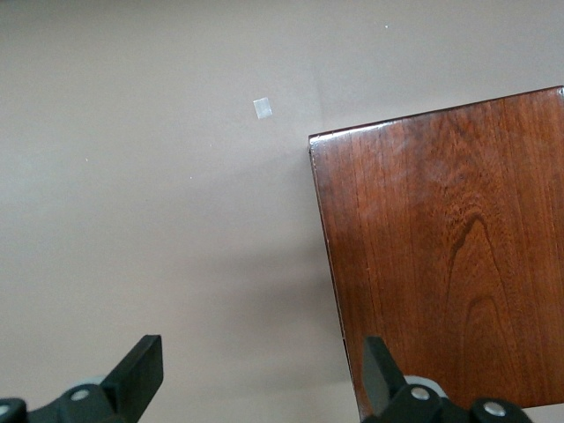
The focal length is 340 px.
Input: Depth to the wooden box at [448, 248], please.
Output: 36.0 centimeters.
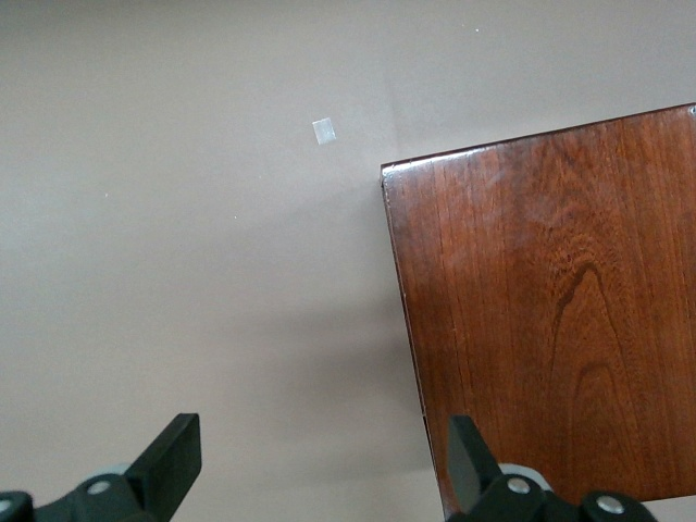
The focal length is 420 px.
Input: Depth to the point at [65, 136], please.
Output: 56.8 centimeters.
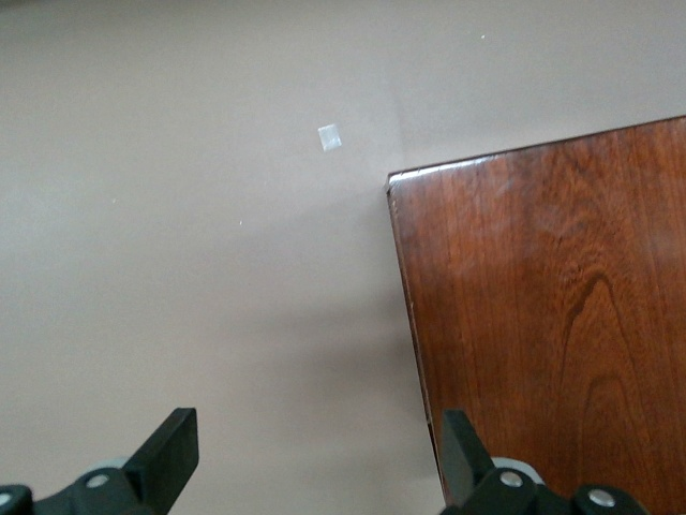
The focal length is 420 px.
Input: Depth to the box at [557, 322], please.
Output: 34.9 centimeters.
